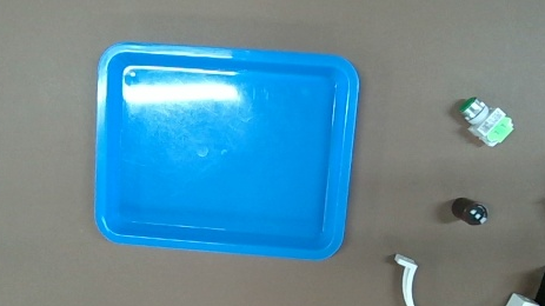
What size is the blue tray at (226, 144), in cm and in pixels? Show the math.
Real span ≈ 33.1 cm
Edges: (96, 142), (351, 159)
Span in the image = √((351 − 96)² + (159 − 142)²) = 256 px
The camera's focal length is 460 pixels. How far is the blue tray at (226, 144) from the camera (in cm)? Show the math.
Distance from the camera = focal length × real span / span in the image = 460 × 33.1 / 256 = 59.5 cm
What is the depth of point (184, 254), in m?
0.637
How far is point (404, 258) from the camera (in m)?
0.606
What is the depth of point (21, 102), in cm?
61.7
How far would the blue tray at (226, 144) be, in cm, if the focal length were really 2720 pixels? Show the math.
Distance from the camera = focal length × real span / span in the image = 2720 × 33.1 / 256 = 351.7 cm
